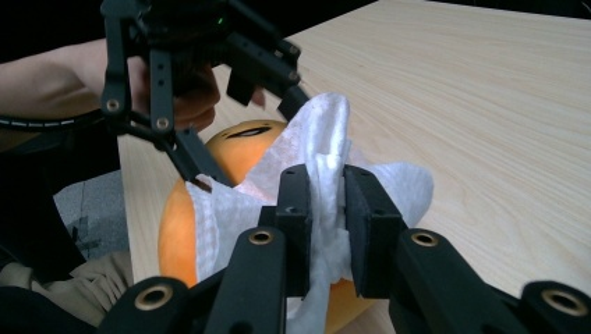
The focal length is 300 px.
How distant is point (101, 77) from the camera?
0.670 ft

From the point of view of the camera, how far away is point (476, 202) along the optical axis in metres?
0.22

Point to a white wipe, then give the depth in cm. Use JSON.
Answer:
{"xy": [314, 160], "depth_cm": 10.4}

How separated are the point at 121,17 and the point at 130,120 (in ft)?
0.20

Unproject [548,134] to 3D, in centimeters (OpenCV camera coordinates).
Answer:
(21.8, -2.8, 25.8)

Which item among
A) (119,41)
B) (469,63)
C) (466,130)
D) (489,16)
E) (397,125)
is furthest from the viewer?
(489,16)

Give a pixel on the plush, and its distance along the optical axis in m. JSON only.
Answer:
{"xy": [181, 223], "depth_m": 0.127}

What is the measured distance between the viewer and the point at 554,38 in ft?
1.24

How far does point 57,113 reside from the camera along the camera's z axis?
0.25 metres

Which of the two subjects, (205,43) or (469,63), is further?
(469,63)

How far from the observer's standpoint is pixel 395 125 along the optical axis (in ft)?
1.02

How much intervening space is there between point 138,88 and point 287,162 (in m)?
0.11

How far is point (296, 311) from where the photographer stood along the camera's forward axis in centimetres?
7.6

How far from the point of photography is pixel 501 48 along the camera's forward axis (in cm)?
38.7

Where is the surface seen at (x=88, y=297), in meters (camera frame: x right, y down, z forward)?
(-0.230, 0.145, 0.335)

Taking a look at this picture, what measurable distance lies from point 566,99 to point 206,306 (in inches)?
14.51

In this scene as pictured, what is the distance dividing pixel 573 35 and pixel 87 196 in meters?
1.77

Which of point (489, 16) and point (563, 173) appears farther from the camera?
point (489, 16)

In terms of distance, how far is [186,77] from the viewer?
0.614 feet
